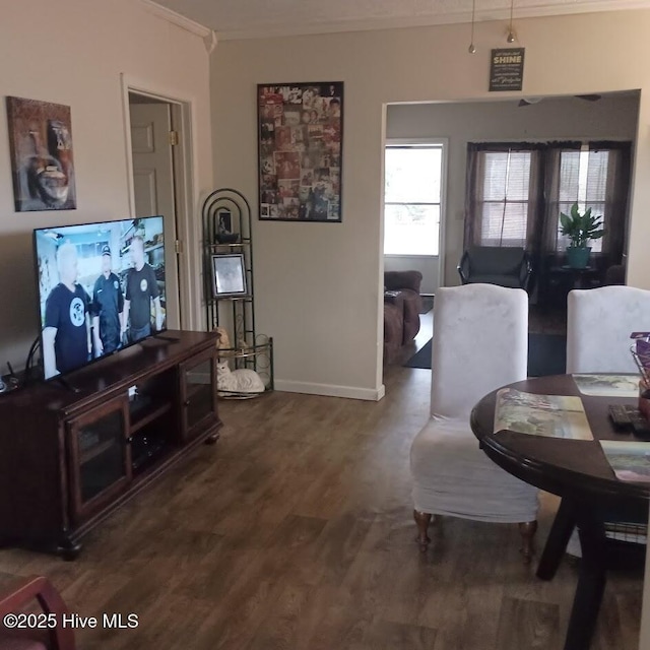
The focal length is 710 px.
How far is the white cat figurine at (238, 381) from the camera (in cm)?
482.8
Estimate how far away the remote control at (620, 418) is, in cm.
224.2
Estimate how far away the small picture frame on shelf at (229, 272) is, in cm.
482.0
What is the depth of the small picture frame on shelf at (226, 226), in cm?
481.2
